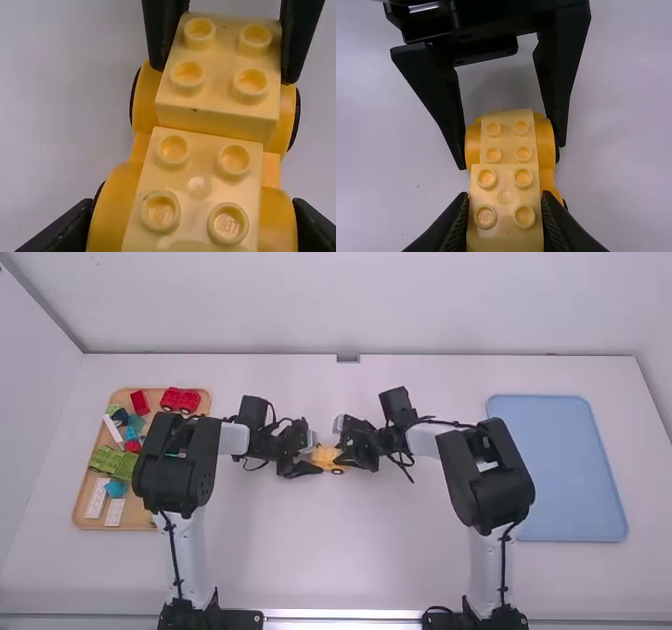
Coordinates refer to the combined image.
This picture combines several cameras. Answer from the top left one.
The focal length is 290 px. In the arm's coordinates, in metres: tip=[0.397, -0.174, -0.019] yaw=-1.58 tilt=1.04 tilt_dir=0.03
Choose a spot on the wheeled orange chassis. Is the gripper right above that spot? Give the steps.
Wheeled orange chassis: pixel (116, 235)
Going straight down, the gripper lands at: (188, 216)
Offset right in the picture: about -0.018 m
Offset up in the picture: about -0.009 m
Picture right, in the arm's axes = (cos(yaw), sin(yaw)) = (cos(-1.58), sin(-1.58)) = (-0.009, -1.000)
Picture up, in the arm's axes = (-sin(yaw), cos(yaw)) = (1.000, -0.009)
Move = offset right * picture right + offset up * picture up = -0.018 * (-0.009, -1.000) + (-0.009) * (1.000, -0.009) = (-0.009, 0.018) m
Goal = tip + move = (0.397, -0.174) + (-0.009, 0.018) = (0.388, -0.156) m
Distance to move = sqrt((-0.009)^2 + 0.018^2) = 0.02012 m
Lined up (within 0.02 m)? 0.02012 >= 0.02, so no
